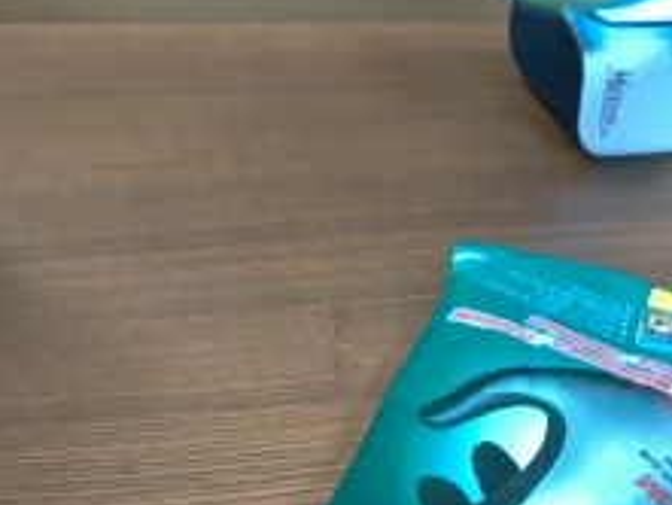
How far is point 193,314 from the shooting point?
1.236 ft

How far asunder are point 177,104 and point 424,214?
15.1cm

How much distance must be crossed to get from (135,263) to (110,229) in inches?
1.07

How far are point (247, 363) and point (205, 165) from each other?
0.137 m

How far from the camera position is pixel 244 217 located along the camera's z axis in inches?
16.95

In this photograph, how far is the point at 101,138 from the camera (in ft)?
1.568

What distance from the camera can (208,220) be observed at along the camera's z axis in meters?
0.429

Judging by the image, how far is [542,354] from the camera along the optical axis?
339mm

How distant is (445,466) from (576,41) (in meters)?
0.258

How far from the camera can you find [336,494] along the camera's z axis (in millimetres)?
298

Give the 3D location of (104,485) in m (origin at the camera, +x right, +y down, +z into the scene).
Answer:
(-0.071, 0.071, 0.308)

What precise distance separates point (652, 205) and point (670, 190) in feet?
0.063

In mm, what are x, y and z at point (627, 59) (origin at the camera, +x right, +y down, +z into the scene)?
(140, -93, 469)

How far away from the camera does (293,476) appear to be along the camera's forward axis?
31.6 centimetres

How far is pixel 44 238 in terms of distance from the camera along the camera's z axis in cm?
40.8

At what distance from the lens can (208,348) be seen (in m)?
0.361

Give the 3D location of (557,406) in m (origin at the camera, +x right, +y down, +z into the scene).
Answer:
(0.071, 0.048, 0.318)
